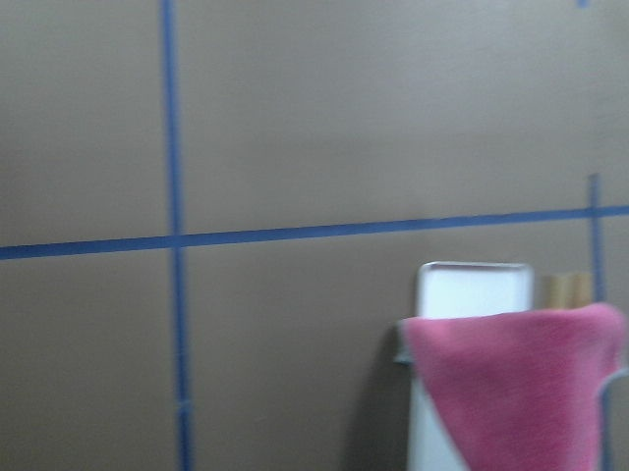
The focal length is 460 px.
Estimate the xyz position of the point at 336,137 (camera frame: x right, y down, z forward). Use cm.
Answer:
(1.9, -9.0, 40.8)

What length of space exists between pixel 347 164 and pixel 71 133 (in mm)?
229

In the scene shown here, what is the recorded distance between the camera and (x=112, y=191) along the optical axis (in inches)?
14.61

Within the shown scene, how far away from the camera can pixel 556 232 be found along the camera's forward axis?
0.45 m

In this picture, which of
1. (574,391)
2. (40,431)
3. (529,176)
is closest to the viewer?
(574,391)

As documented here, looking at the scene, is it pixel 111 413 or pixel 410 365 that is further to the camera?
pixel 410 365

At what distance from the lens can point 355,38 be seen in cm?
41.2

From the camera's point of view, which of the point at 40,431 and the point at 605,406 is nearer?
the point at 40,431

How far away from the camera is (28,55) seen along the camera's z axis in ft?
1.19

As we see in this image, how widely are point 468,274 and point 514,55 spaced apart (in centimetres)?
21.7

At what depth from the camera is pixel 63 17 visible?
14.44 inches

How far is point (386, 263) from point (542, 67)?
250mm

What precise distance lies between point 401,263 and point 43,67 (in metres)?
0.34

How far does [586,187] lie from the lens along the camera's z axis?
17.87 inches

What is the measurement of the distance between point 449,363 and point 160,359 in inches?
9.02

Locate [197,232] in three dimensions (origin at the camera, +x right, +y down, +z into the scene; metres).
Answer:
(-0.099, -0.005, 0.383)

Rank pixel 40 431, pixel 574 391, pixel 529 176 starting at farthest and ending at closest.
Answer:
pixel 529 176 → pixel 40 431 → pixel 574 391

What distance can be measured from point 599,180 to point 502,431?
287mm

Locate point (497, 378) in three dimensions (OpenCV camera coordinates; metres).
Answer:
(0.125, 0.096, 0.311)

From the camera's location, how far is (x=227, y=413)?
385 mm

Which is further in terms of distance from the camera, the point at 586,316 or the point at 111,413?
the point at 111,413

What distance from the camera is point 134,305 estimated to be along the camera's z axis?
1.222 ft

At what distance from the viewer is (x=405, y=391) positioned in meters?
0.41
